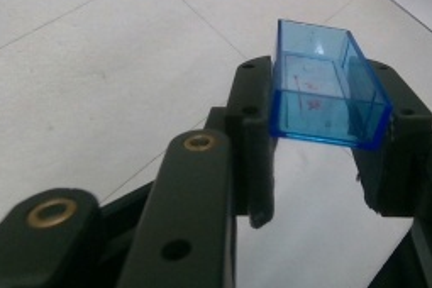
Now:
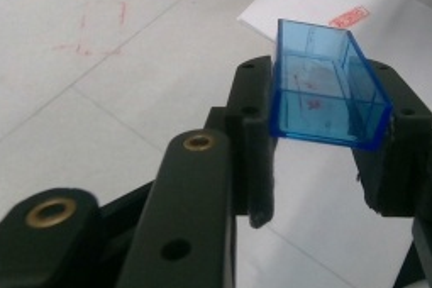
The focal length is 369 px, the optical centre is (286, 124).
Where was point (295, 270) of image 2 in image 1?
[339, 168]
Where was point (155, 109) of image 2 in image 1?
[225, 3]
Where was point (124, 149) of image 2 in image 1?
[193, 33]
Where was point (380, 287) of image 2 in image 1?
hidden
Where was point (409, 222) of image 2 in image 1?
out of view
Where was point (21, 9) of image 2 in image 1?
out of view
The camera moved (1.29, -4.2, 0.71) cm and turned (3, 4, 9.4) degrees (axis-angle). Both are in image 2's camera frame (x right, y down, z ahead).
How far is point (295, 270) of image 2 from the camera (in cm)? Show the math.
Match in image 1: (339, 168)
Lens distortion: small
Without the rotation = (339, 168) rotated by (-3, -4, -9.4) degrees = (321, 180)
Disparity in y = 180 - 270 = -90 px
Pixels from centre = 180 - 124 = 56 px
Depth = (focal length * move down - pixels from centre * move ahead) / disparity = (369 * (-4.2) - 56 * 0.71) / (-90) = (-1549.8 - 39.76) / (-90) = -1589.56 / (-90) = 17.7 cm
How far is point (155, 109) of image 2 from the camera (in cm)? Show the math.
Match in image 1: (225, 3)
Lens distortion: small
Without the rotation = (225, 3) rotated by (-3, -4, -9.4) degrees = (182, 36)
Disparity in y = 36 - 109 = -73 px
Pixels from centre = 36 - 124 = -88 px
Depth = (focal length * move down - pixels from centre * move ahead) / disparity = (369 * (-4.2) - (-88) * 0.71) / (-73) = (-1549.8 - (-62.48)) / (-73) = -1487.32 / (-73) = 20.4 cm
